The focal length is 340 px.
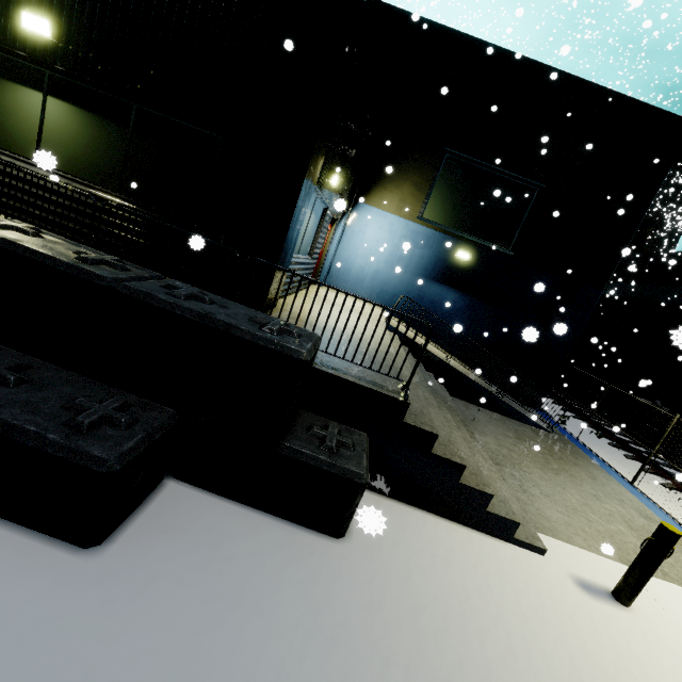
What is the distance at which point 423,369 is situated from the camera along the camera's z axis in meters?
9.83

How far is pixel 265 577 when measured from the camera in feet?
9.71

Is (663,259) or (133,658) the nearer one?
(133,658)

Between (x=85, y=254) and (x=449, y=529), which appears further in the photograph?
(x=449, y=529)

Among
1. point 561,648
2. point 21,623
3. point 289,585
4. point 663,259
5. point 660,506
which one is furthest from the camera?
point 663,259

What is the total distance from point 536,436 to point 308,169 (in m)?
9.66

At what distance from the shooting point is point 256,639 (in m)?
2.48

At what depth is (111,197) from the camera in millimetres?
5707

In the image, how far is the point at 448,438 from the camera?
5.04 meters

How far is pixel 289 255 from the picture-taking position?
6.13m

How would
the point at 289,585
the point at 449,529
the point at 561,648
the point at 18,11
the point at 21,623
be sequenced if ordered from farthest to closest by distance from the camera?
the point at 18,11
the point at 449,529
the point at 561,648
the point at 289,585
the point at 21,623

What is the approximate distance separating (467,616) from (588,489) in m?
6.27

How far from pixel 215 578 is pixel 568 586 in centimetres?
425

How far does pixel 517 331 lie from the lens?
13820 millimetres

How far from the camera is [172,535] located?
3008 mm

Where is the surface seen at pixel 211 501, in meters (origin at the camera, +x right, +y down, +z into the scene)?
(-1.33, 1.65, 3.50)

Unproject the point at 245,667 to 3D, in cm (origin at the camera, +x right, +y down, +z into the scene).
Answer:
(-65, 221, 231)

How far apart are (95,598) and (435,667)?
2628 mm

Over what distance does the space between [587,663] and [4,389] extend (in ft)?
19.1

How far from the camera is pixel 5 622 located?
2.08 meters

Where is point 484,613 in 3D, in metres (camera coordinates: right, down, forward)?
(1.43, 2.71, 3.40)

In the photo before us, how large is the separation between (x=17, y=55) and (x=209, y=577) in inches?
317

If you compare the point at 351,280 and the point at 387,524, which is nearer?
the point at 387,524
